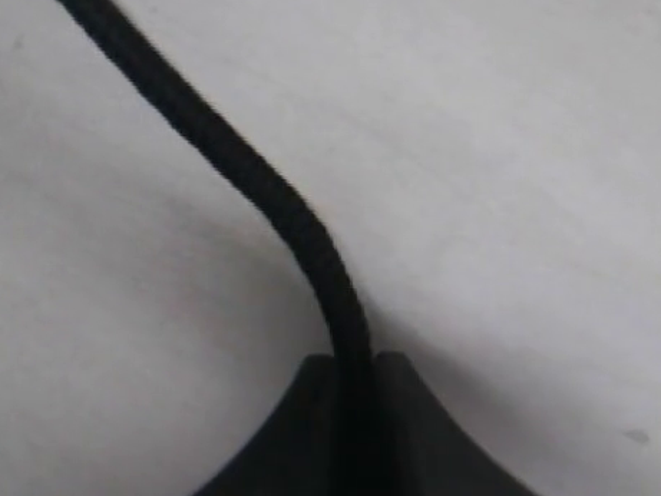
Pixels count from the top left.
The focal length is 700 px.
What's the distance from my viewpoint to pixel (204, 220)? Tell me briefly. In this image, the depth of pixel (204, 220) is roughly 13.2 centimeters.
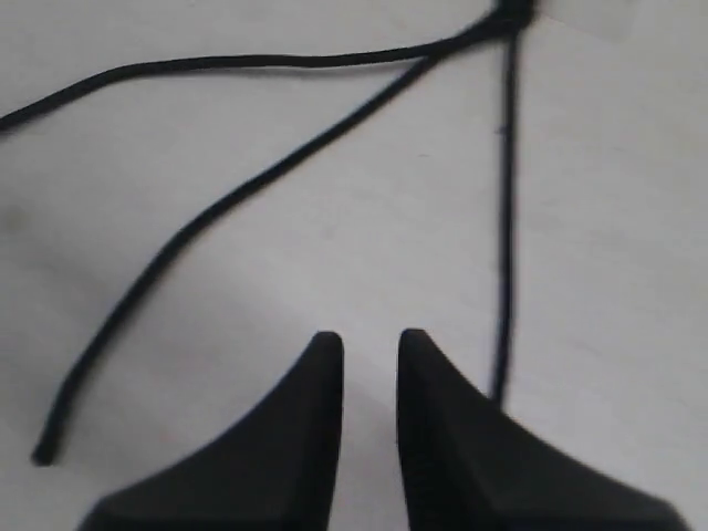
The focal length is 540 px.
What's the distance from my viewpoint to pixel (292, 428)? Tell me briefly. In this image, the depth of pixel (292, 428) is roughly 7.5 centimeters.
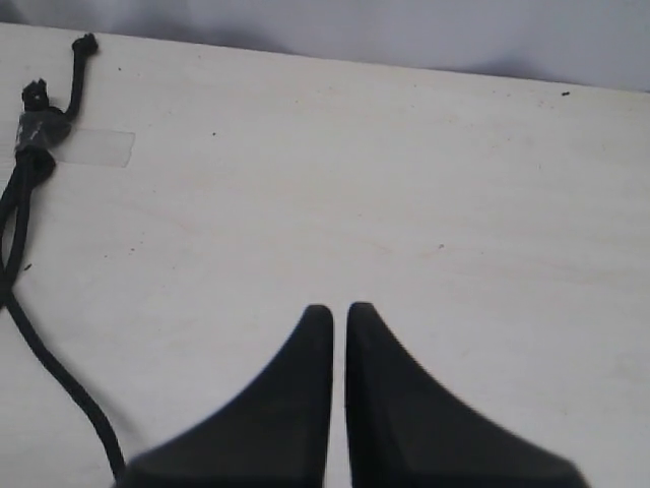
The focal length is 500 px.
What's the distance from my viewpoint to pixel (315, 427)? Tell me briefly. In this image, the depth of pixel (315, 427) is roughly 6.5 centimeters.
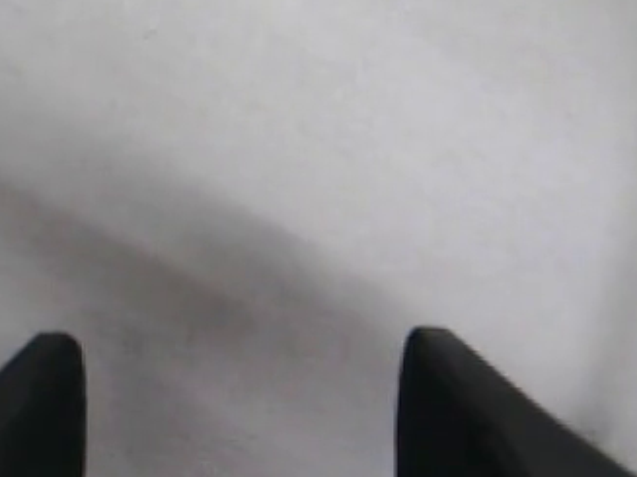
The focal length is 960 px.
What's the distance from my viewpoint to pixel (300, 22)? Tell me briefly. In this image, the depth of pixel (300, 22) is roughly 15.3 centimeters.
